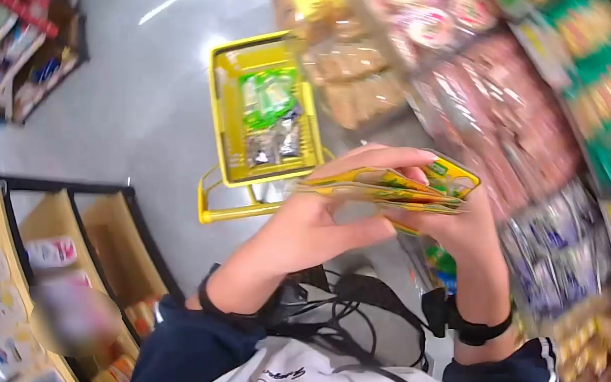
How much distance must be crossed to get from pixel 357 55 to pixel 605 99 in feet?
1.892

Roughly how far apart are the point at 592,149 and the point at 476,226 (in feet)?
1.021

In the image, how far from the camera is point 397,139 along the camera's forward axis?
758mm

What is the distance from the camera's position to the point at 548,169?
15.96 inches

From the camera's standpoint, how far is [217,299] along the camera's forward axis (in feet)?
0.893

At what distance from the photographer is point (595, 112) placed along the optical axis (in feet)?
1.085

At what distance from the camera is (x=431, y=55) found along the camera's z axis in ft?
1.510

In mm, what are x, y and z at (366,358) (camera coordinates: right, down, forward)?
(82, 256, 420)

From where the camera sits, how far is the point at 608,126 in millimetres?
312

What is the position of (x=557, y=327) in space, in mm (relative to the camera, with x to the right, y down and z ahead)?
(569, 344, 504)

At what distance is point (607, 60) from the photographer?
0.277 m

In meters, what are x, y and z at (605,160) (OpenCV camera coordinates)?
(0.434, -0.034, 0.298)

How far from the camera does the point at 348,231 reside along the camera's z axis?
18.1 centimetres

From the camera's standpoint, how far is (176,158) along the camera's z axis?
149.3cm
